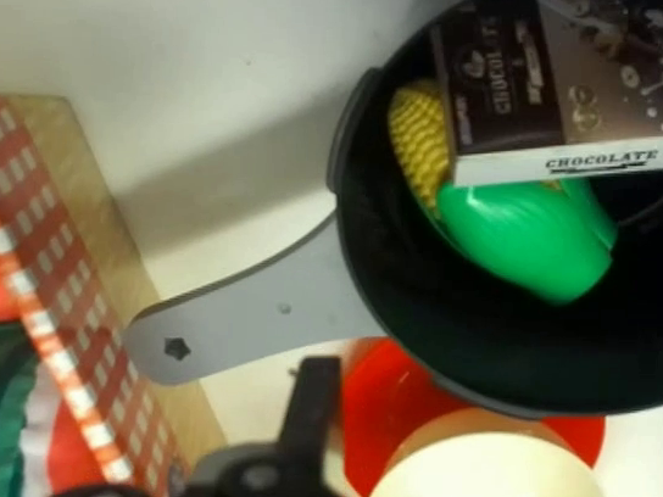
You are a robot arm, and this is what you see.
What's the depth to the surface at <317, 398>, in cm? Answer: Around 13.8 centimetres
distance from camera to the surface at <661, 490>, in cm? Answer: Around 32.6 centimetres
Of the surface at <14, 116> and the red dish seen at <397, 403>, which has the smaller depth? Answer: The surface at <14, 116>
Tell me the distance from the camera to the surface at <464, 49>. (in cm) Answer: Around 22.8 centimetres
